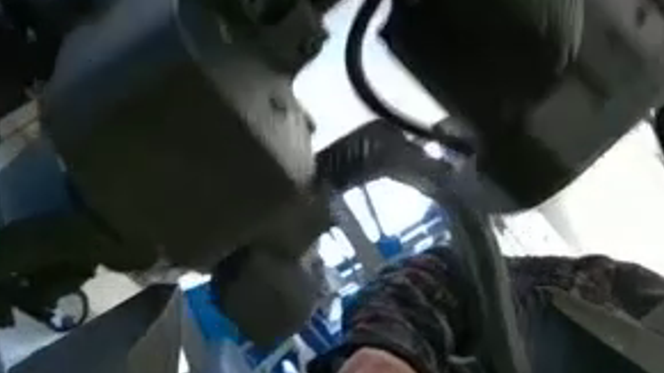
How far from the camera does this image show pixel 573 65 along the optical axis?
20.4cm

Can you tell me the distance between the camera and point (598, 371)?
8.7 cm

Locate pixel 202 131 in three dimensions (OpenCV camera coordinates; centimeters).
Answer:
(-2.7, -1.1, 15.1)

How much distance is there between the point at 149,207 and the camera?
0.511 feet

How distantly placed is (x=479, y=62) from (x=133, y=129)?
3.91 inches

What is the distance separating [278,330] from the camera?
0.234 meters

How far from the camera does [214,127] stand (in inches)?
5.97

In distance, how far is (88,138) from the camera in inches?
5.86

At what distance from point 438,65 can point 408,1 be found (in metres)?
0.019

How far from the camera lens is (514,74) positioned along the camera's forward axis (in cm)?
20.2

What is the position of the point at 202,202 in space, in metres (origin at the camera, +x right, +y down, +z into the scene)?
(-0.028, 0.003, 0.157)

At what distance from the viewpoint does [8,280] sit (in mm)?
218

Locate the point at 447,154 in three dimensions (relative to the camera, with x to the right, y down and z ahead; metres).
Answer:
(0.033, -0.009, 0.220)

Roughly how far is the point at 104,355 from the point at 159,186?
0.264 feet

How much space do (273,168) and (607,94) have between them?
101 millimetres

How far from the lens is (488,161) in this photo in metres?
0.210
